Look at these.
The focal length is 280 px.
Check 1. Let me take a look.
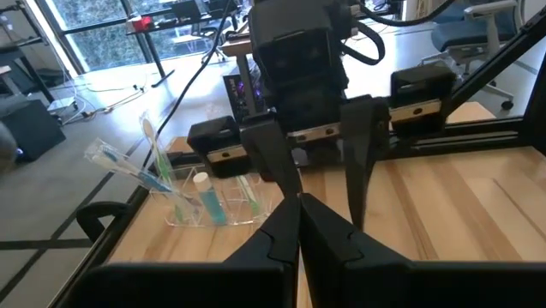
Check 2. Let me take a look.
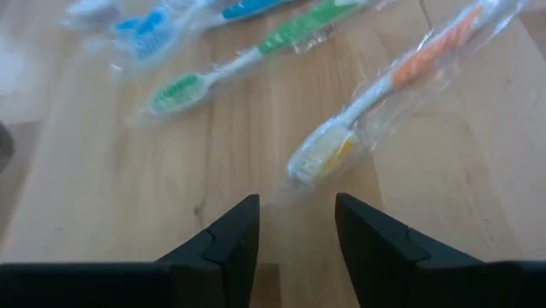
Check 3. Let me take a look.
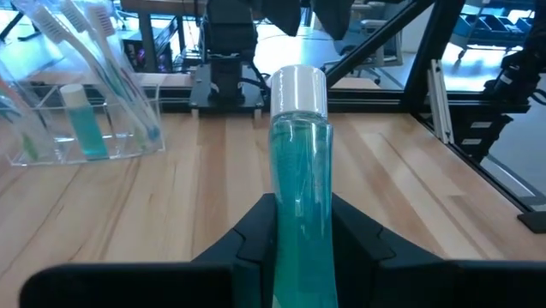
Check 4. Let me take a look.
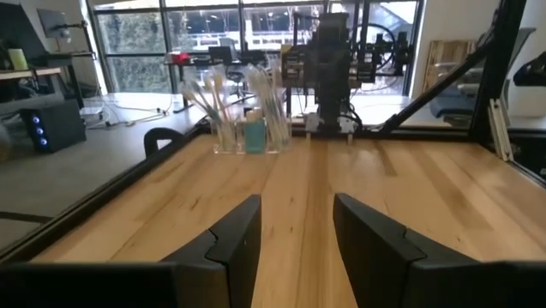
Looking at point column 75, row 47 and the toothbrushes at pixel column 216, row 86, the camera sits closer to the toothbrushes at pixel column 216, row 86.
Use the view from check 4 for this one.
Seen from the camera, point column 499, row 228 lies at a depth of 0.369 meters.
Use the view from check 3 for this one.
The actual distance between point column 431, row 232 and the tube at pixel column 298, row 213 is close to 0.282 meters.
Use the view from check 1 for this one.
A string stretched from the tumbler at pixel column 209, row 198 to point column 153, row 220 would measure 0.148 meters.
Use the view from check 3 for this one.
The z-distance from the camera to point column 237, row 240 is 0.067 meters.
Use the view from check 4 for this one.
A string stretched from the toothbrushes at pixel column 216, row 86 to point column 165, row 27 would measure 4.725 meters.
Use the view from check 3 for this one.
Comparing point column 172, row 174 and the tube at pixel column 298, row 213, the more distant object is point column 172, row 174.
